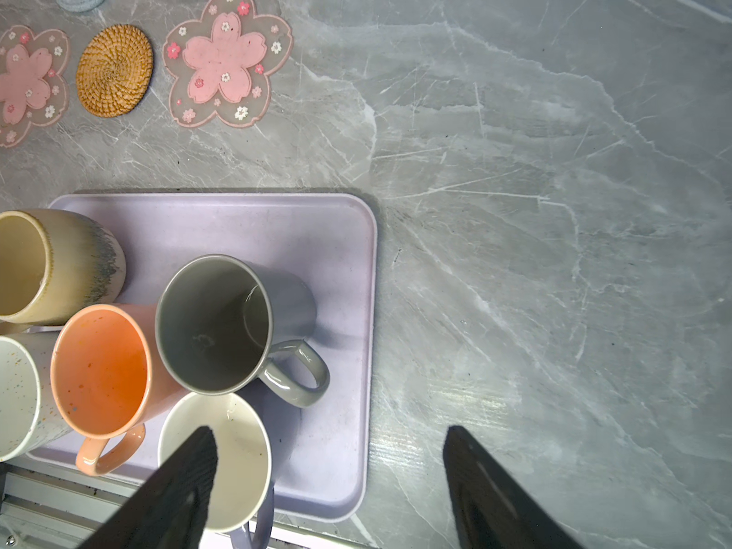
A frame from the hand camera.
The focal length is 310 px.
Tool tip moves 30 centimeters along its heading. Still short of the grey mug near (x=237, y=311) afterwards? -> No
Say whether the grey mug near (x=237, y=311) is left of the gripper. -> Yes
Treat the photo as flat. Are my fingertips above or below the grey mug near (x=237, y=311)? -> Below
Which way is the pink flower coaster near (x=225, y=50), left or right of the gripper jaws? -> Left
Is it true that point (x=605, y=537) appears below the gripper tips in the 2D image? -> Yes
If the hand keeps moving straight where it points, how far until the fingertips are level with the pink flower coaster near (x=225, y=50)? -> 34.1 centimeters
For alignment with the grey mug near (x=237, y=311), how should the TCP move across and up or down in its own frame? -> Left 9.0 centimeters, down 7.7 centimeters
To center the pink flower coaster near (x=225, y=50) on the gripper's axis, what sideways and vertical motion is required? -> Left 11.9 centimeters, up 13.7 centimeters
